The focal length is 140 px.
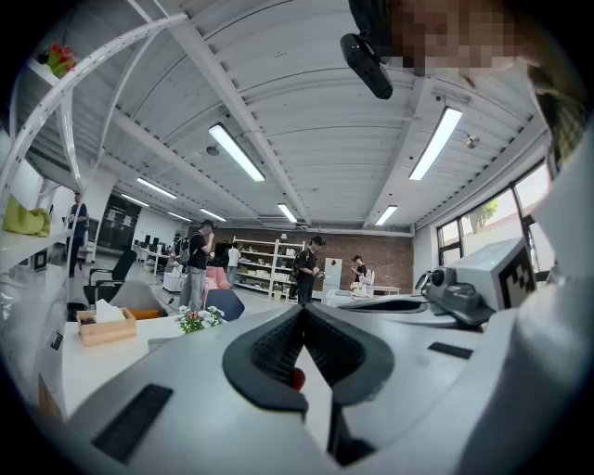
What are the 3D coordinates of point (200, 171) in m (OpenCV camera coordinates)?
(-2.412, -1.618, 2.809)

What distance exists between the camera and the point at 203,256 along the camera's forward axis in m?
2.239

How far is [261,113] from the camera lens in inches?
58.65

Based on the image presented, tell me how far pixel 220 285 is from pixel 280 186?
278.0 cm

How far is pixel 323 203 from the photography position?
386.1 centimetres

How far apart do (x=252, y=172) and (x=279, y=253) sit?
3477 mm

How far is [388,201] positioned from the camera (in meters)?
3.163

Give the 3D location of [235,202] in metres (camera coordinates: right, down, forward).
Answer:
(-2.059, -1.123, 4.225)

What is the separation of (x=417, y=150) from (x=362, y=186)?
1.321m

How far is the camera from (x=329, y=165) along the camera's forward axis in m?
2.374

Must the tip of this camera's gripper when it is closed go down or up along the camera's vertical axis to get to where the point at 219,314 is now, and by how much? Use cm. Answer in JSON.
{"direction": "down", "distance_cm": 25.9}

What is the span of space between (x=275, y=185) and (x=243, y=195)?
126.0 cm

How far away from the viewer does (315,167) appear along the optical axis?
2.490m

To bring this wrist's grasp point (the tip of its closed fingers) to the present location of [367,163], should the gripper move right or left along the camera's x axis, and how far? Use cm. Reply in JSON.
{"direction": "right", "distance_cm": 117.8}

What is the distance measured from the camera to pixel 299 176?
2.828 m

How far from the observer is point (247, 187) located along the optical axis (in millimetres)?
3485

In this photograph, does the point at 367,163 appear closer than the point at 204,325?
No

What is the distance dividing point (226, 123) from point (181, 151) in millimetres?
1432

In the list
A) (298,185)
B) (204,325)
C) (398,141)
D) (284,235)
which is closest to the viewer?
(204,325)

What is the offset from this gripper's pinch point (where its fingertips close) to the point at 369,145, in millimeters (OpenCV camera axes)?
(1058, -1445, 1643)

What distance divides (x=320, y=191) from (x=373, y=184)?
1.229 metres

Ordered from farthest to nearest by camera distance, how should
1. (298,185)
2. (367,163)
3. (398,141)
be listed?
(298,185) → (367,163) → (398,141)

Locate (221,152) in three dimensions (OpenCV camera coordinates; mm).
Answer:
(-1489, -1630, 2243)

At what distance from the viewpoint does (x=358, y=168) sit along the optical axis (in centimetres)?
229.5

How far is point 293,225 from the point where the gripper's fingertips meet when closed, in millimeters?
5213

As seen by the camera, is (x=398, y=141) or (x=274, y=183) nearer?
(x=398, y=141)

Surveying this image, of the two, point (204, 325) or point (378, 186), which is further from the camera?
point (378, 186)
